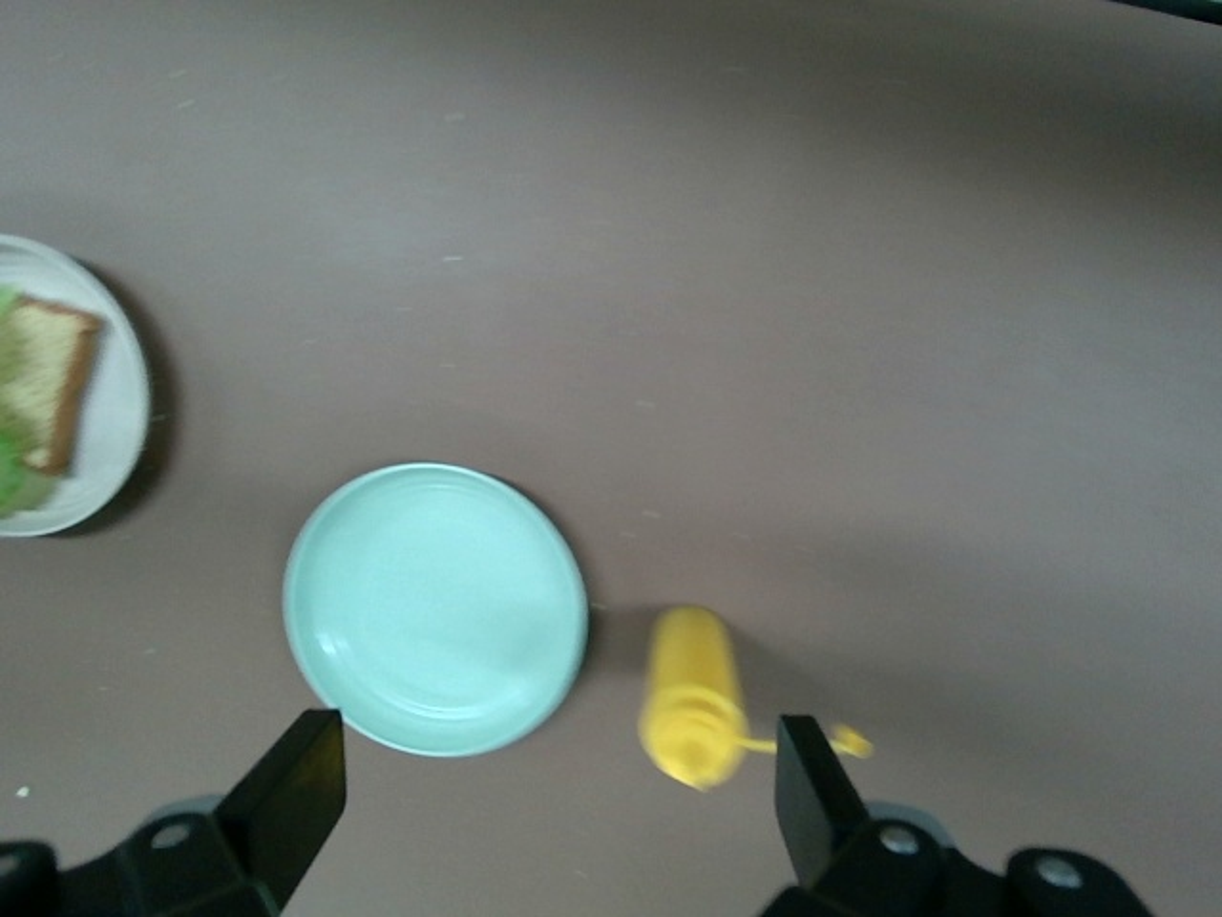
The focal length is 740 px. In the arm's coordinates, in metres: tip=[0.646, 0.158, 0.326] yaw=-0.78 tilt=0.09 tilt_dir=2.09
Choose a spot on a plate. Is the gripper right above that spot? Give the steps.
Plate: at (434, 593)
Where the gripper would land: (635, 505)
Offset right in the image ≈ -0.137 m
Offset up in the image ≈ -0.059 m
Image right, in the arm's axes = (cos(yaw), sin(yaw)) = (cos(-0.78), sin(-0.78)) = (0.711, -0.703)
Image up, in the arm's axes = (-sin(yaw), cos(yaw)) = (0.703, 0.711)
Move = offset right × image right + offset up × image up = -0.137 × (0.711, -0.703) + (-0.059) × (0.703, 0.711) = (-0.139, 0.054) m
Goal = tip + move = (0.646, 0.158) + (-0.139, 0.054) = (0.507, 0.212) m
Distance to move = √((-0.139)² + 0.054²) = 0.149 m
Lined up (within 0.02 m)? 0.149 ≥ 0.02, so no
